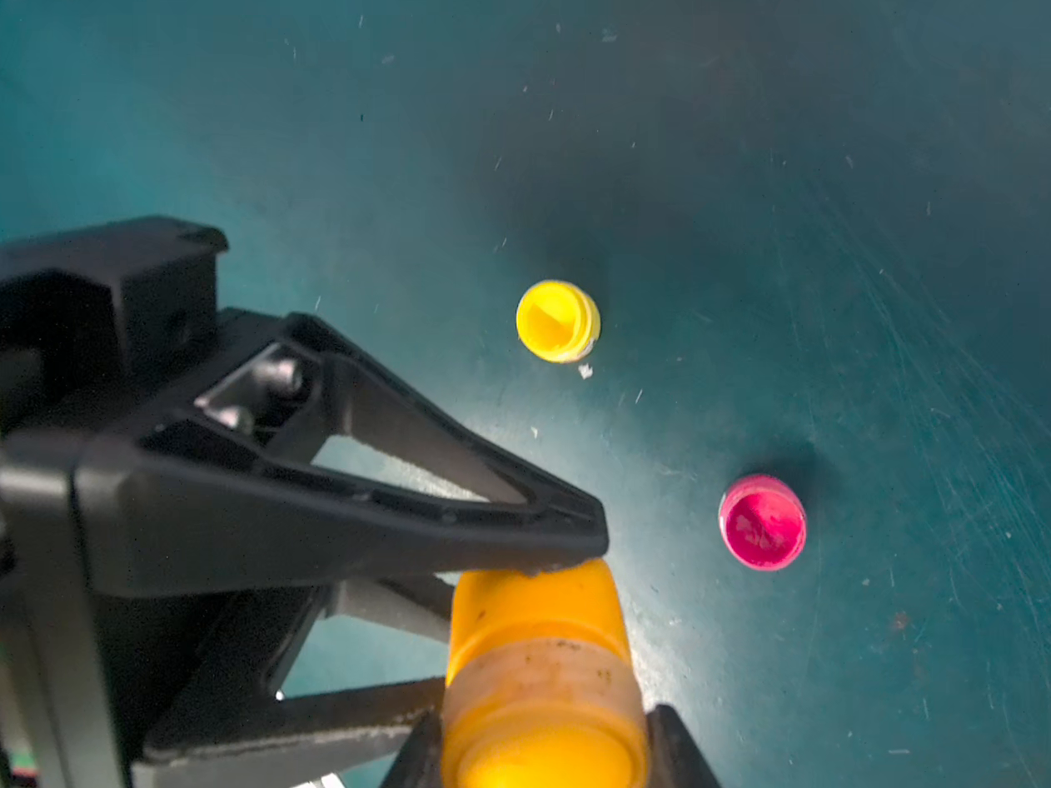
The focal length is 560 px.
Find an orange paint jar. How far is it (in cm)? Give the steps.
Location: (548, 785)
Opposite edges: (441, 711), (640, 692)
Span in pixels = sqrt((640 - 441)**2 + (711 - 692)**2) = 200 px
Physical span ~ 3.3 cm
Distance = focal length * physical span / span in pixels = 560 * 3.3 / 200 = 9.2 cm
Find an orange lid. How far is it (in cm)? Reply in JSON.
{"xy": [530, 606], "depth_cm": 10.5}
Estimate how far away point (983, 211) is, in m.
0.22
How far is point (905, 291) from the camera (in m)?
0.23
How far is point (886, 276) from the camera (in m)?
0.23
